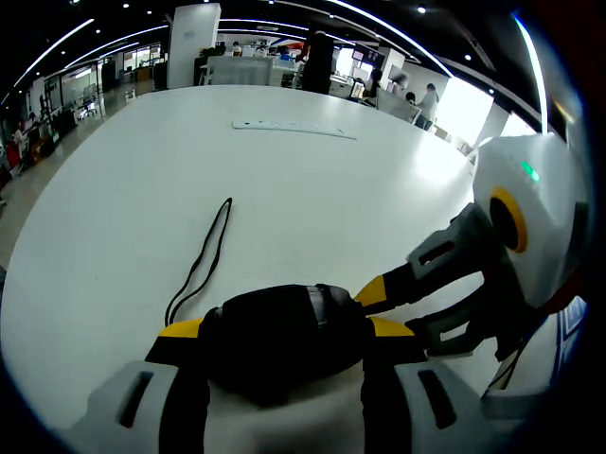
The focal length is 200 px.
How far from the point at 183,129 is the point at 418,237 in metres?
0.461

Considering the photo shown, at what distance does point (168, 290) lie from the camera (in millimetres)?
136

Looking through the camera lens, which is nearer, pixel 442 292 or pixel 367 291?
pixel 367 291

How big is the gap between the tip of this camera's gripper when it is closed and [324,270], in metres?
0.073

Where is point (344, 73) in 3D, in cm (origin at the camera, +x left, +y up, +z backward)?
(-105.7, 331.2, -310.9)

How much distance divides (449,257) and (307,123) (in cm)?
44.3

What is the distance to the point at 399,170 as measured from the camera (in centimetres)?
38.0

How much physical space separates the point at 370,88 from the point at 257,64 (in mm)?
2061

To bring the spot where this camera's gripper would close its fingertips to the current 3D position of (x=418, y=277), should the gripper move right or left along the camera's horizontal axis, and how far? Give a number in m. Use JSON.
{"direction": "right", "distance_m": 0.079}

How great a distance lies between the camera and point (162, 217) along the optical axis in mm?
180

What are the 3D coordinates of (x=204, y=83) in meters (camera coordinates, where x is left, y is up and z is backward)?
(1.298, 2.141, -2.085)

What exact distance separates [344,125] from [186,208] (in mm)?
490

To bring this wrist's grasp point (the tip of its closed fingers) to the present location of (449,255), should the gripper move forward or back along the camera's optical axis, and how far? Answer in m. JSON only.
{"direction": "back", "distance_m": 0.019}

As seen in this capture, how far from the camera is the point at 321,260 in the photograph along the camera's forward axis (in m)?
0.188

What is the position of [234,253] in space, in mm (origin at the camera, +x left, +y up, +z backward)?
(53, -20, -173)

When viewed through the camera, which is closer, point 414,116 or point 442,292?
point 442,292

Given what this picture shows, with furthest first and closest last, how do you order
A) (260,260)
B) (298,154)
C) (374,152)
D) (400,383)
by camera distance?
(374,152) > (298,154) > (260,260) > (400,383)

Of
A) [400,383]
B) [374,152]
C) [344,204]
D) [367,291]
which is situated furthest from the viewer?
[374,152]

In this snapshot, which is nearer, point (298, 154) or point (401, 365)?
point (401, 365)

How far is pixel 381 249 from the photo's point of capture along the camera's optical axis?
0.701 feet

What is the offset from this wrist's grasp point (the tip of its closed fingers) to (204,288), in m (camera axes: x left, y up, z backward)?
(0.076, 0.012, -0.031)

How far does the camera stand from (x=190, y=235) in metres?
0.174

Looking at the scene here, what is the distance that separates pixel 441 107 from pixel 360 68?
2967mm

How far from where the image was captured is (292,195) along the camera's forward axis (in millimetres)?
241

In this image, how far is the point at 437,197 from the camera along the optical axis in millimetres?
358

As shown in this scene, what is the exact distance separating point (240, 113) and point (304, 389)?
1.735 feet

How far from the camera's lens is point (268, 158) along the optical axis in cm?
28.9
